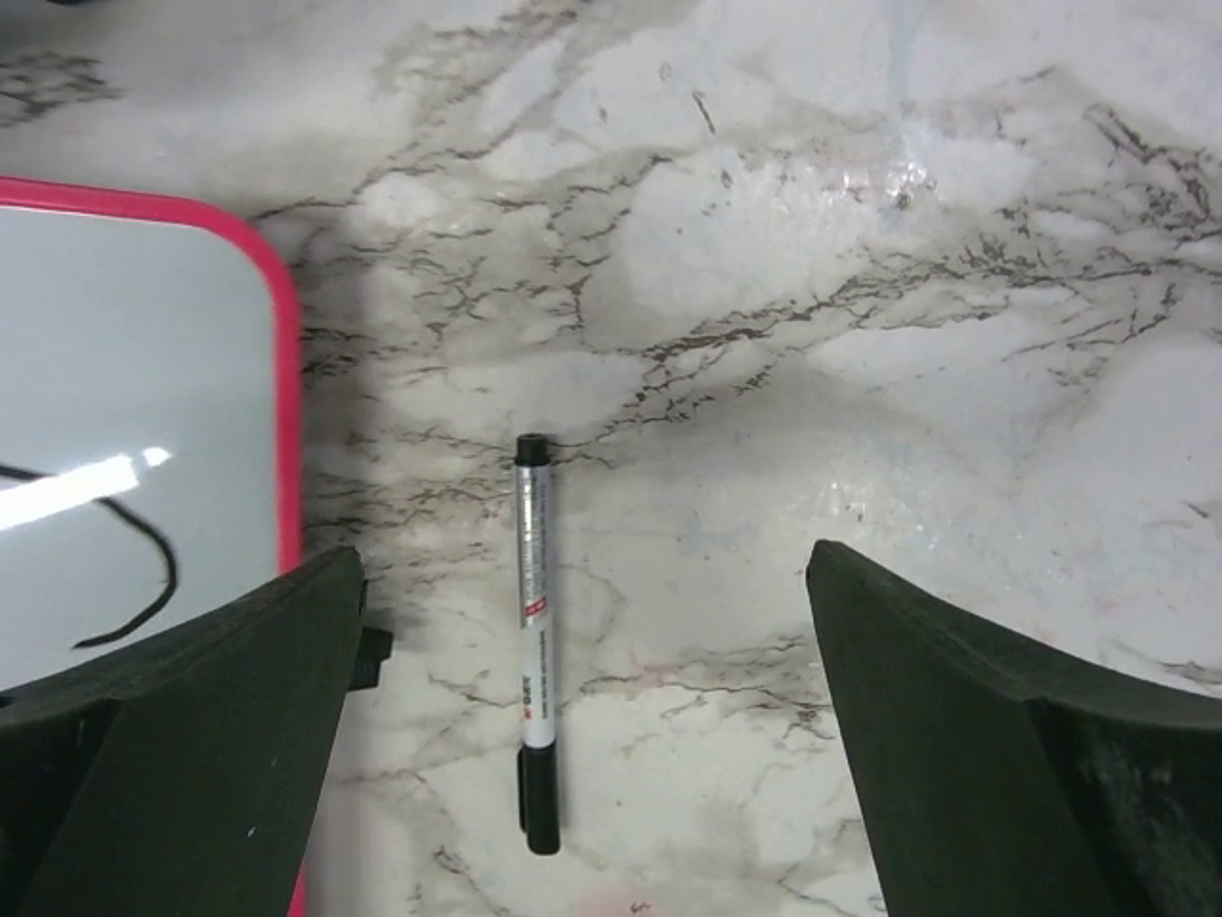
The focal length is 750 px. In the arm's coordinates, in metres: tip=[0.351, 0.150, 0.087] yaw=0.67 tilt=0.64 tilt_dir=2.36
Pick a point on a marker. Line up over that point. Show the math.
Marker: at (531, 463)
Where the gripper would land: (618, 471)
Offset right in the image ≈ -0.024 m
Offset up in the image ≈ 0.005 m
Image right, in the arm's axes = (cos(yaw), sin(yaw)) = (cos(0.67), sin(0.67)) = (0.784, 0.621)
Image up, in the arm's axes = (-sin(yaw), cos(yaw)) = (-0.621, 0.784)
Move = offset right × image right + offset up × image up = -0.024 × (0.784, 0.621) + 0.005 × (-0.621, 0.784) = (-0.022, -0.011) m
New position = tip + move = (0.351, 0.150) + (-0.022, -0.011) = (0.329, 0.139) m
Length of the move = √((-0.022)² + (-0.011)²) = 0.025 m
Lined up to begin with (within 0.02 m)? 0.025 ≥ 0.02, so no
